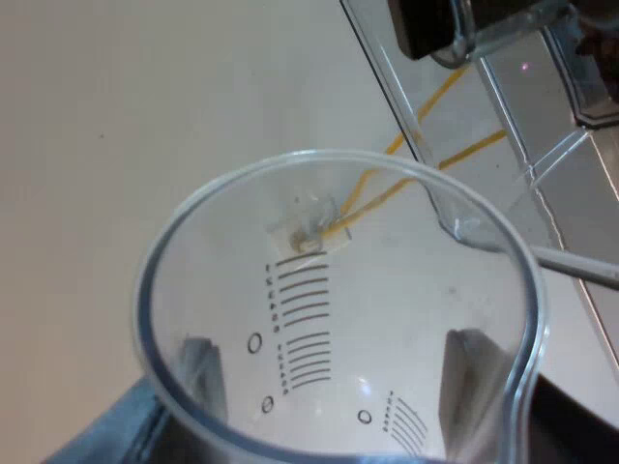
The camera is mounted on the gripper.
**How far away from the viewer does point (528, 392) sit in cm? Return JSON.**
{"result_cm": 8.8}

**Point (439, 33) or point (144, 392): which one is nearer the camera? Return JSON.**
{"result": "point (144, 392)"}

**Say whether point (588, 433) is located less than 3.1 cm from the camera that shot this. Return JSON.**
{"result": false}

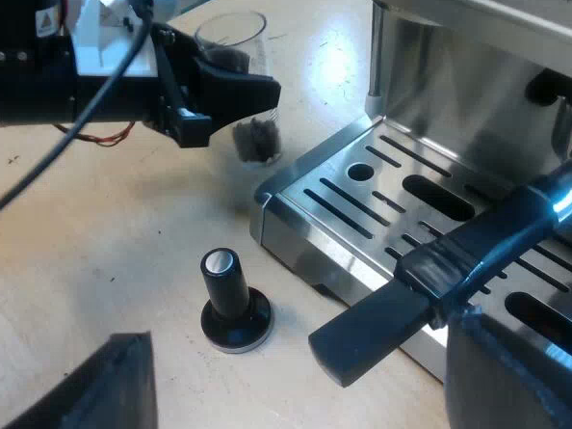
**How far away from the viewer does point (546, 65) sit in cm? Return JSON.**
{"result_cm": 20.3}

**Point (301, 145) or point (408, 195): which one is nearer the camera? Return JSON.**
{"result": "point (408, 195)"}

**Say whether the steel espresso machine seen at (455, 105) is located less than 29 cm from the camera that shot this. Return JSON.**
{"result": false}

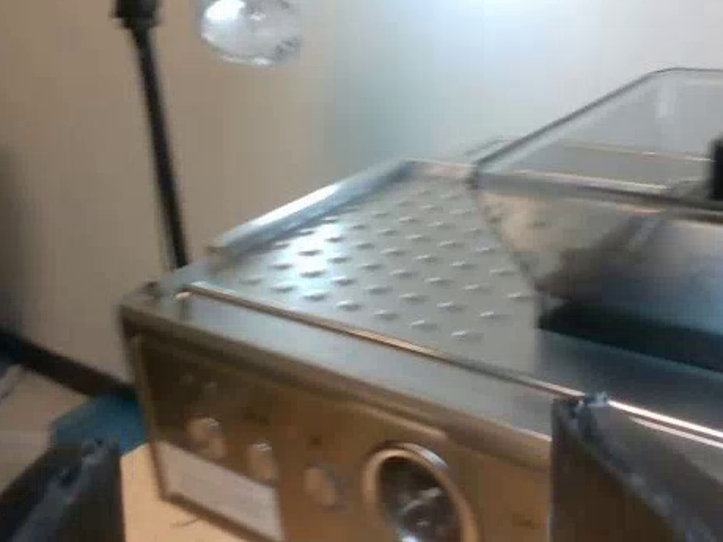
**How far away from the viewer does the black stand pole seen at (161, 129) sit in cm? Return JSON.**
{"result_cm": 127.7}

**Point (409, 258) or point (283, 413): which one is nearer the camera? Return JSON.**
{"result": "point (283, 413)"}

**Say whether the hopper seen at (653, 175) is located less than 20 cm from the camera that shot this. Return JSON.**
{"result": false}

